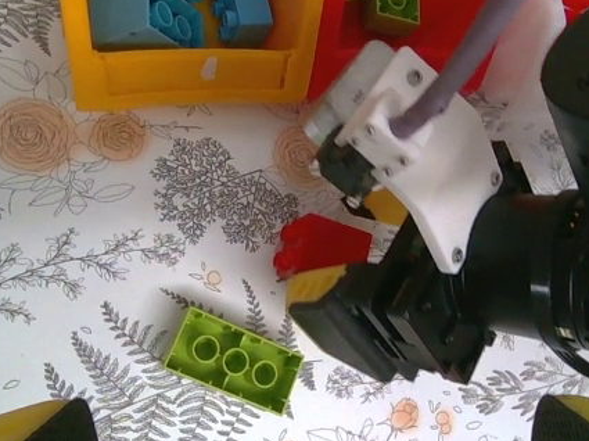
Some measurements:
To keep clear of the blue brick at (136, 13), should the operator jog the gripper to the right or left, as seen in the camera image?
right
If the gripper is at the image centre, which way, right or left, must it move in the image to get away from the blue brick at (136, 13)?
right
Would the orange-yellow bin at (111, 79) appear on the right or left if this photo were shown unmirrored?
left
Which side of the orange-yellow bin at (111, 79) would you tap to send it toward the middle of the picture, right or left?
left
